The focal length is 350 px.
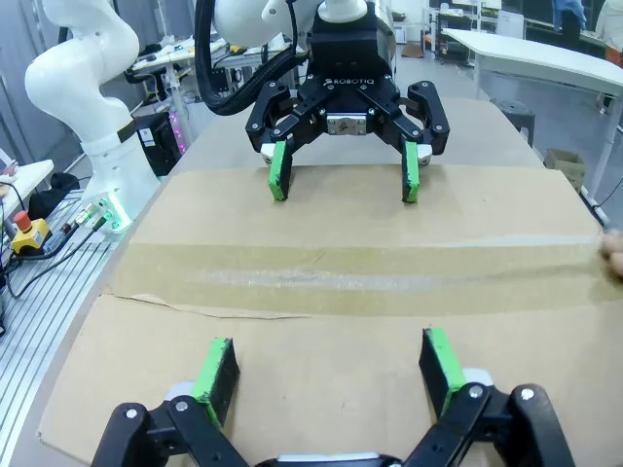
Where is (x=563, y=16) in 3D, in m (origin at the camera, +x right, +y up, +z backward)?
(3.581, 3.228, -3.302)

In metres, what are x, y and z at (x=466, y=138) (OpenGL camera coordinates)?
(0.258, 0.173, -0.531)

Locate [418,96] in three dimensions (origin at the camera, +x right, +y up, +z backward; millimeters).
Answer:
(86, 118, -259)

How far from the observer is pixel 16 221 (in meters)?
0.588

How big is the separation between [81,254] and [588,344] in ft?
2.575

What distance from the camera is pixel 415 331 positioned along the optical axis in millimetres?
150

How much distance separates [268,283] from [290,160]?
0.344 ft

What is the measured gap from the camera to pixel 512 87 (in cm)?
335.6

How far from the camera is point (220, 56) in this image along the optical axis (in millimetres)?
1902

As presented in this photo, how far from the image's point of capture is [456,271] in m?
0.188

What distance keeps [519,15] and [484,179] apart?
461.4cm

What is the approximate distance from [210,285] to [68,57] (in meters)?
0.495

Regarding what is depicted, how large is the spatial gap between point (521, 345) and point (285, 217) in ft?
0.541

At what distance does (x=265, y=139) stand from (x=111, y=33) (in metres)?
0.471

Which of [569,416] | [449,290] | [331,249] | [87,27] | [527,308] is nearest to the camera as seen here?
[569,416]

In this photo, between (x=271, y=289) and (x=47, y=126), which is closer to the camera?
(x=271, y=289)

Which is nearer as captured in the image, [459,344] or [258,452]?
[258,452]

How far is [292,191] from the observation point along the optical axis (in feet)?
0.850

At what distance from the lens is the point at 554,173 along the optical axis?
0.253m

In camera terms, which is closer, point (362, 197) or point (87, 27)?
point (362, 197)

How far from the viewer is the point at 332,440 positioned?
11.8 centimetres

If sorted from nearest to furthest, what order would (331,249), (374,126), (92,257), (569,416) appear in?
(569,416)
(331,249)
(374,126)
(92,257)

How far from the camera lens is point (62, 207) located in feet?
2.495
